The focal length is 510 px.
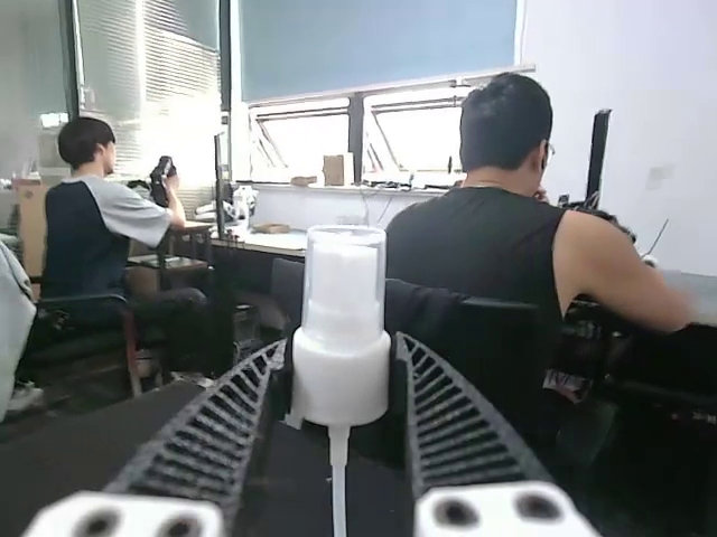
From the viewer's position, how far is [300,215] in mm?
3449

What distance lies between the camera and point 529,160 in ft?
3.294

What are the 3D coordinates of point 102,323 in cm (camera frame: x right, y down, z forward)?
(-100.5, 24.5, 206.1)

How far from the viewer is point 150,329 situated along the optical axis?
2.232 meters

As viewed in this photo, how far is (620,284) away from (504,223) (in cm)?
22.0

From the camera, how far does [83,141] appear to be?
2000mm

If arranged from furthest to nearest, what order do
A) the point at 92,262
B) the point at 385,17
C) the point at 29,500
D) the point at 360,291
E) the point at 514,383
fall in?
the point at 385,17 > the point at 92,262 > the point at 514,383 > the point at 29,500 > the point at 360,291

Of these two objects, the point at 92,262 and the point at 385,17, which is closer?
the point at 92,262

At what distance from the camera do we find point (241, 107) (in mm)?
3719

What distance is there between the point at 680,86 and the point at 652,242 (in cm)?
64.1

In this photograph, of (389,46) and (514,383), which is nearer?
(514,383)

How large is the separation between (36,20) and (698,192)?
357.7cm

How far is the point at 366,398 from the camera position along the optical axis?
123 millimetres

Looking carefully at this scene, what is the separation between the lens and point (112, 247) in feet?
6.806

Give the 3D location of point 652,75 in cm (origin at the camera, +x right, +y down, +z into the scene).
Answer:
(125.0, -78.1, 211.8)

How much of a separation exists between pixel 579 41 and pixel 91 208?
2194mm

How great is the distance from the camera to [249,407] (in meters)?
0.104

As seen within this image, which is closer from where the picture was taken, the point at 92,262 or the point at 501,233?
the point at 501,233

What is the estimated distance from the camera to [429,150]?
9.475 feet

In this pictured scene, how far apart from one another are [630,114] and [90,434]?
2.339 metres

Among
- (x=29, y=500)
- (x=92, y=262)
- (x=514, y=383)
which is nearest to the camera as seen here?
(x=29, y=500)

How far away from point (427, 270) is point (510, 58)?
6.323ft

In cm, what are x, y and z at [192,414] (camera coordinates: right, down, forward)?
(-3.1, 3.0, 10.0)
